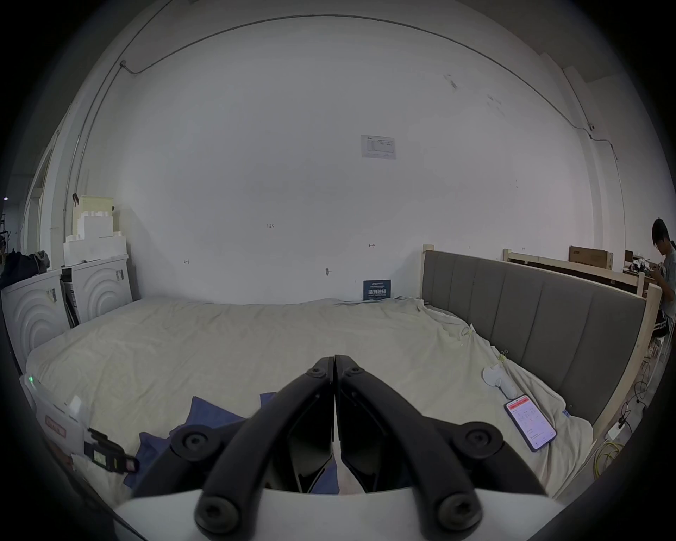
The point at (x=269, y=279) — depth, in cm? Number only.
118.7

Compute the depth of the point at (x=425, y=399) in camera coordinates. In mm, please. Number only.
389

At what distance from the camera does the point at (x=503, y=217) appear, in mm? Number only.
1216

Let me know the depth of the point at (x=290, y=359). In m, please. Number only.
0.576

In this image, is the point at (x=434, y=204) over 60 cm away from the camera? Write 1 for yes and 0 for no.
1

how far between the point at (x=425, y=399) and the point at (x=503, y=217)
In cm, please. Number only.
158.0

